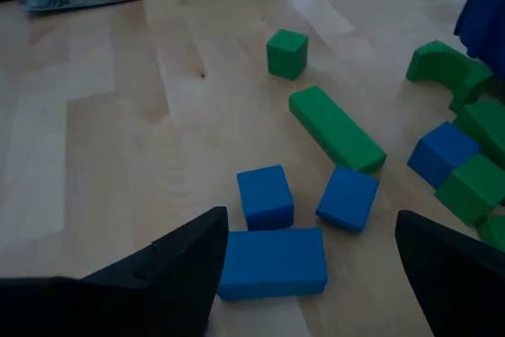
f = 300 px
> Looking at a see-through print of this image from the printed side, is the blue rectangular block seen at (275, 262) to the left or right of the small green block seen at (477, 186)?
left
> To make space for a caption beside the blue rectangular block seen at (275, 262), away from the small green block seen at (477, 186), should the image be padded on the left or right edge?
left
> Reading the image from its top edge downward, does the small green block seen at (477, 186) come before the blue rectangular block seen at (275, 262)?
yes
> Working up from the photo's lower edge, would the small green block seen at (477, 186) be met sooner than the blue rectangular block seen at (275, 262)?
no
